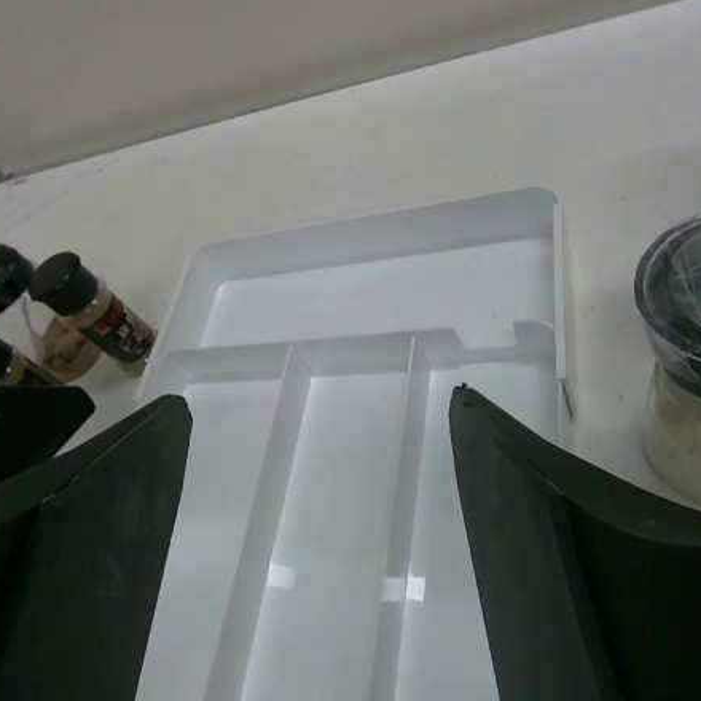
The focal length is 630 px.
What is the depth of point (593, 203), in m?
0.404
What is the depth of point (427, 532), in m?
0.320
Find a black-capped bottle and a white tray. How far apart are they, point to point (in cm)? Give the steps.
Black-capped bottle: at (66, 285), depth: about 41.2 cm
White tray: at (316, 346), depth: about 38.5 cm
Difference across the image: about 17.1 cm
Depth difference = 41.2 - 38.5 = 2.7 cm
Distance = sqrt(difference across the image^2 + depth difference^2) = sqrt(17.1^2 + 2.7^2) = 17.3 cm
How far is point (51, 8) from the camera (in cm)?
61.5
